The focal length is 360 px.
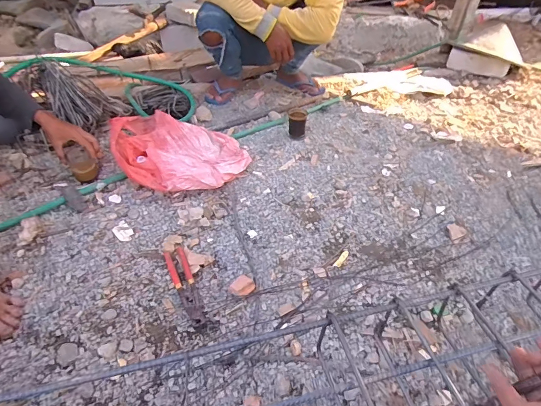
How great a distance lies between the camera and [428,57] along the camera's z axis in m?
2.029

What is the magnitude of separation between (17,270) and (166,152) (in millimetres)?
487

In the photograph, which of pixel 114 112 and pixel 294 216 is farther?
pixel 114 112

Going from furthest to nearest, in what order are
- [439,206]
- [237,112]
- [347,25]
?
[347,25] > [237,112] > [439,206]

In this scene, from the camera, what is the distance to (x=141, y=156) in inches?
41.49

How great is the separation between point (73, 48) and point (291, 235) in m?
1.896

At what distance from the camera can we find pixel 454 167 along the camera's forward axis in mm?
1208

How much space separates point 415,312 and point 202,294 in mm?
466

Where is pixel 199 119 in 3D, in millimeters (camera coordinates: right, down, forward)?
(-273, -318, 1373)

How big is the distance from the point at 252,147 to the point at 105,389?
84.5 centimetres

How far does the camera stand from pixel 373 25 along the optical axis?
2323 millimetres

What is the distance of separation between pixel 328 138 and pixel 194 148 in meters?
0.494

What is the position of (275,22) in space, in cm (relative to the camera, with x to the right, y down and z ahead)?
(1.7, -59.9, 118.9)

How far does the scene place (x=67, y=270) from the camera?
829 mm

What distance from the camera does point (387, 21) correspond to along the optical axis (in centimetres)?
235.3

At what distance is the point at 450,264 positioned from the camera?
2.885 ft

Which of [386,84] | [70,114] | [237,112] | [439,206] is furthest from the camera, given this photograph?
[386,84]

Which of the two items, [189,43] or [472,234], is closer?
[472,234]

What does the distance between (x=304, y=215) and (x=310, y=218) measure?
18 millimetres

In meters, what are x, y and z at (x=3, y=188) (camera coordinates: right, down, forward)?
(-0.796, -0.043, 1.066)

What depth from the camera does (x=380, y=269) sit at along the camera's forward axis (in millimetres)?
860

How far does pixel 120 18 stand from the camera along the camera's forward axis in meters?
2.054

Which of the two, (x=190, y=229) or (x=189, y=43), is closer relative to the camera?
(x=190, y=229)
